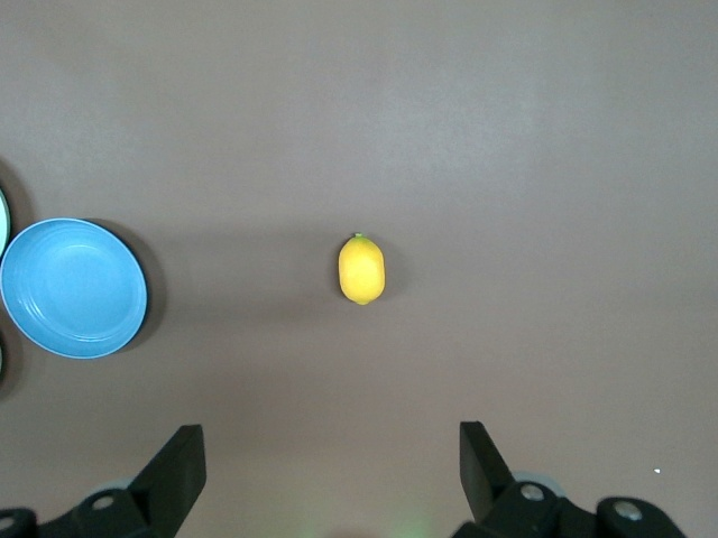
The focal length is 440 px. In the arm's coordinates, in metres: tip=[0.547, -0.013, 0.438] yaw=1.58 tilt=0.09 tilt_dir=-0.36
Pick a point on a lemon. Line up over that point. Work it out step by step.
Lemon: pixel (361, 270)
Going straight down, the gripper lands at: (359, 256)
Gap right in the image ≈ 0.002 m
Gap up in the image ≈ -0.017 m
Image right, in the arm's axes = (cos(yaw), sin(yaw)) = (cos(1.58), sin(1.58)) = (-0.009, 1.000)
Image up, in the arm's axes = (-sin(yaw), cos(yaw)) = (-1.000, -0.009)
Move = gap right × image right + gap up × image up = 0.002 × (-0.009, 1.000) + (-0.017) × (-1.000, -0.009) = (0.017, 0.002) m
New position = tip + move = (0.547, -0.013) + (0.017, 0.002) = (0.564, -0.011) m
Distance to move = √(0.017² + 0.002²) = 0.017 m
Lined up already (within 0.02 m)? 0.017 < 0.02, so yes
